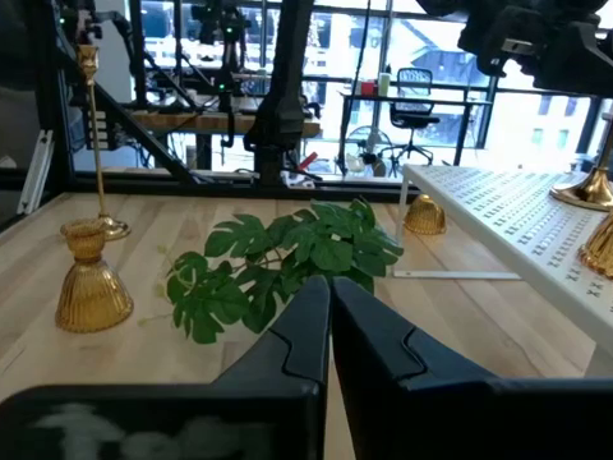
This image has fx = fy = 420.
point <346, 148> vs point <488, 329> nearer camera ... Point <488, 329>
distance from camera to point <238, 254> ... 322mm
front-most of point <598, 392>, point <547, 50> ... Point <598, 392>
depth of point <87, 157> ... 751mm
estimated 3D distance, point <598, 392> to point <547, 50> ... 416mm
